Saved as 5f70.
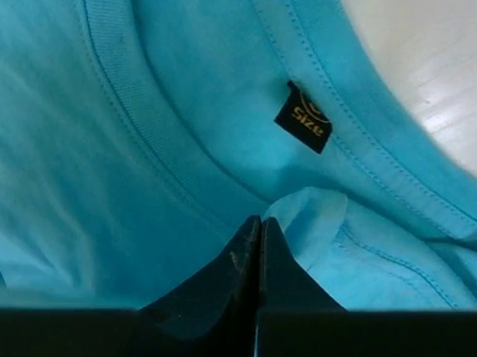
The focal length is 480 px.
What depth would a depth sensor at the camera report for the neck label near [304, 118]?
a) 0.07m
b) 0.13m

b)

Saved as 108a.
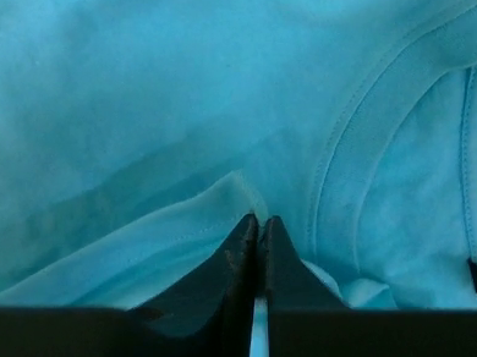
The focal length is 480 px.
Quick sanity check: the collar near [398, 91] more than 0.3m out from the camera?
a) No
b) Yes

a)

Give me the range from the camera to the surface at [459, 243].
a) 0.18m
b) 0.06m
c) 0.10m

a)

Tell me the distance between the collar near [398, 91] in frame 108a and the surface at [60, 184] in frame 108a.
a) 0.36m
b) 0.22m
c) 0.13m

c)

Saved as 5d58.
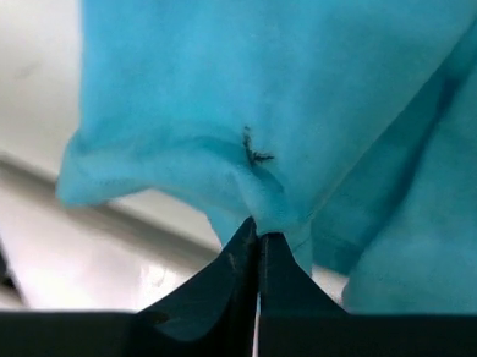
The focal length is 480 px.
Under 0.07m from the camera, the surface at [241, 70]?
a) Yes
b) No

b)

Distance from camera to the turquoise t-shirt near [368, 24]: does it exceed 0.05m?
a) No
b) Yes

b)

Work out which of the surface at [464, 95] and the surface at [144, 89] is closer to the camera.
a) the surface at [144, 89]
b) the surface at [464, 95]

b)

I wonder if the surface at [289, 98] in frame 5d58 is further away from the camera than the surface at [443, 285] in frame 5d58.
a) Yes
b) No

b)

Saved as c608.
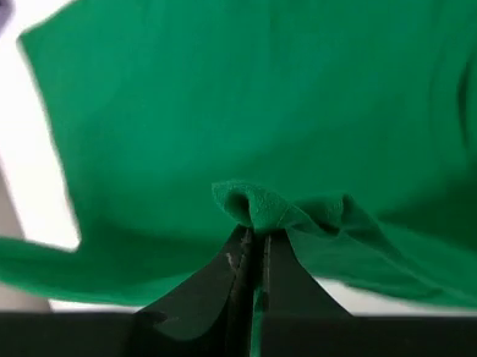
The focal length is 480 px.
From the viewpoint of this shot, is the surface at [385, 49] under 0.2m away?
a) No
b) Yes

a)

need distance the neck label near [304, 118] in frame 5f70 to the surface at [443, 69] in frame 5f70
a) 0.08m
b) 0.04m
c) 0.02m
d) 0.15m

b)

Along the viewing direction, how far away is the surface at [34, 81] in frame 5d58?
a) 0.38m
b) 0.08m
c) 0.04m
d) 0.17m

d)

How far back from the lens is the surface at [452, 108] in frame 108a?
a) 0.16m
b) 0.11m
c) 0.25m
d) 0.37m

a)

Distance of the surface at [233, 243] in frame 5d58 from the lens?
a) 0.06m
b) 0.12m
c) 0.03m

b)

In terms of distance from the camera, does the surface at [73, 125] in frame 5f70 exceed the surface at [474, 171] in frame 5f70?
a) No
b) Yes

b)

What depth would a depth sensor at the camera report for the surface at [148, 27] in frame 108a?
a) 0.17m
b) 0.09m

a)

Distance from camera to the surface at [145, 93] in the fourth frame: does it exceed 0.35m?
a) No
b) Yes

b)

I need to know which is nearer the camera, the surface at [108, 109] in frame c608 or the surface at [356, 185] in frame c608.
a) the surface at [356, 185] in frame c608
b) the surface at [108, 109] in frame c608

a)

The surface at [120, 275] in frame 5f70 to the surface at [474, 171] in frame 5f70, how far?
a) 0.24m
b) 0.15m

b)

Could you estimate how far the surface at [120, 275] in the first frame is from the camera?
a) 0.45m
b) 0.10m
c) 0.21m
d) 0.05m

c)

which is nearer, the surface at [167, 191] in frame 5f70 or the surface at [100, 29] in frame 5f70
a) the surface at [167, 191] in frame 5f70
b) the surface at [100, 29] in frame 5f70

b)

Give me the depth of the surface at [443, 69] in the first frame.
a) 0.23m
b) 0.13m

b)

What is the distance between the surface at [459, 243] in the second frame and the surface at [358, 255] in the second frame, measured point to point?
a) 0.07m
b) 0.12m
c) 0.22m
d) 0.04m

d)

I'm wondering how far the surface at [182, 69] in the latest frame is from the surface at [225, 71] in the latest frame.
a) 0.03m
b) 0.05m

b)

